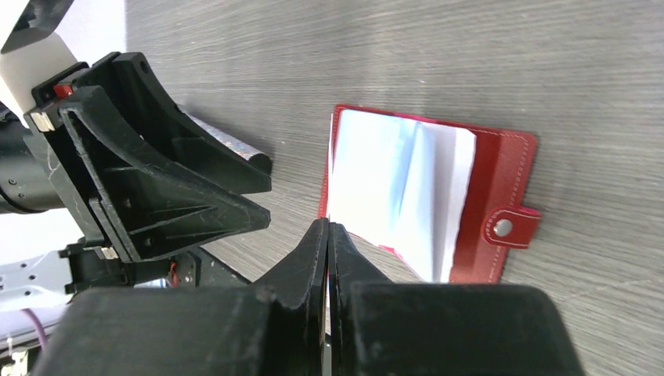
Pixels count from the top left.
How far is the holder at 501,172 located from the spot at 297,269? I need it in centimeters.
I'd say 15.8 centimeters.

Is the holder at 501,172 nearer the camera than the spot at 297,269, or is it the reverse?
The spot at 297,269, by the look of it.

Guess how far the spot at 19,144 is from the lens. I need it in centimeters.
17.2 centimeters or so.

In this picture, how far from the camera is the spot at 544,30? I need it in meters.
0.184 meters from the camera.

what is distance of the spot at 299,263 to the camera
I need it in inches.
Approximately 3.7 inches.

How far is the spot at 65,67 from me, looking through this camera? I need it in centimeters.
The depth is 17.5 centimeters.

